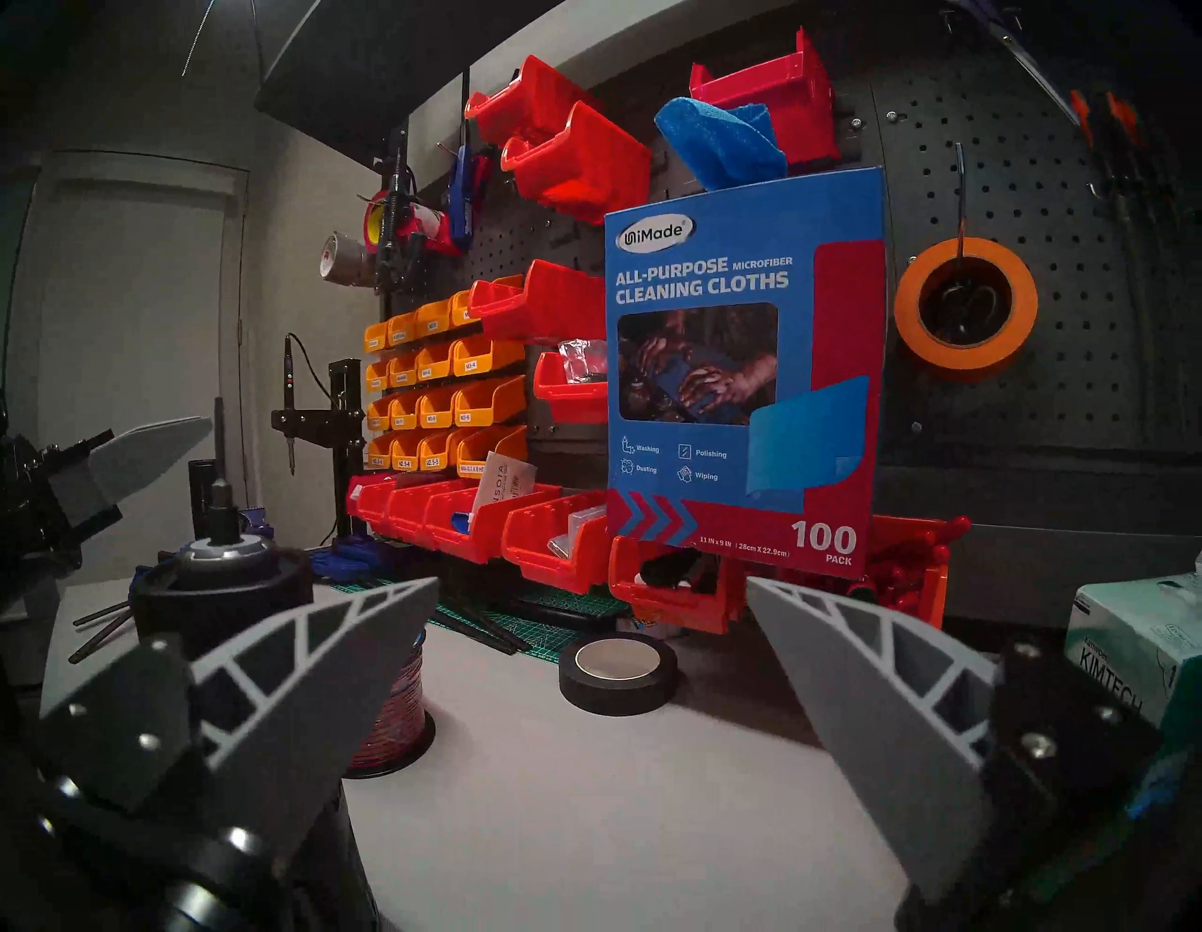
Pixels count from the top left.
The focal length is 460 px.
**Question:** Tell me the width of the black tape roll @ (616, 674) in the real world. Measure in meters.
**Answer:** 0.104 m.

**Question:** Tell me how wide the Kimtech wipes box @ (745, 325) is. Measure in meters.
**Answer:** 0.175 m.

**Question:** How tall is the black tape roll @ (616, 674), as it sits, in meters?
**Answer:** 0.025 m.

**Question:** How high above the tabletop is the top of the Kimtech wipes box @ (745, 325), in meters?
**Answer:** 0.380 m.

